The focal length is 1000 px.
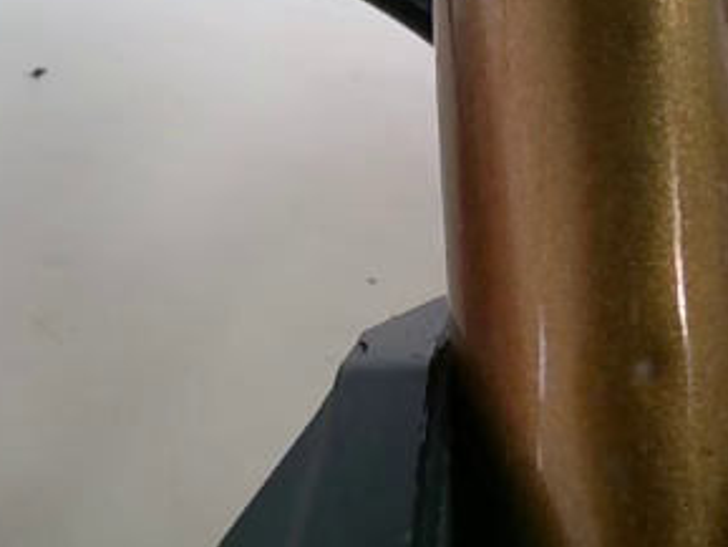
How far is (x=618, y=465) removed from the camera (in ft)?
0.215

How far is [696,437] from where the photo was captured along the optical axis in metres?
0.065

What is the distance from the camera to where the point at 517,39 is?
0.231 ft

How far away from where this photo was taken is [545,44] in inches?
2.71

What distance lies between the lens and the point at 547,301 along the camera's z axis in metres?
0.068

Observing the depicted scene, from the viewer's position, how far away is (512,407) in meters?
0.070

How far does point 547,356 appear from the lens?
2.68 inches

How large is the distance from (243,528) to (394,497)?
1.0cm

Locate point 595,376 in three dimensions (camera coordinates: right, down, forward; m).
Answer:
(0.016, 0.007, 0.066)

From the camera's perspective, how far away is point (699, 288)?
0.066 metres

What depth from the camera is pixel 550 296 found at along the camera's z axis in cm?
6.8

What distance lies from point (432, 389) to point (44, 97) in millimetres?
259

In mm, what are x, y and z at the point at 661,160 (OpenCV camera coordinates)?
(20, -8, 66)

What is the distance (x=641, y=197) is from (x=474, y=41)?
0.018m

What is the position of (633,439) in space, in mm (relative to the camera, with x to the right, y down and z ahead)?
(18, 11, 65)

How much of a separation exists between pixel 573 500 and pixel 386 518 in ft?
0.047

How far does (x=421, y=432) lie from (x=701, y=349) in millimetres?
20
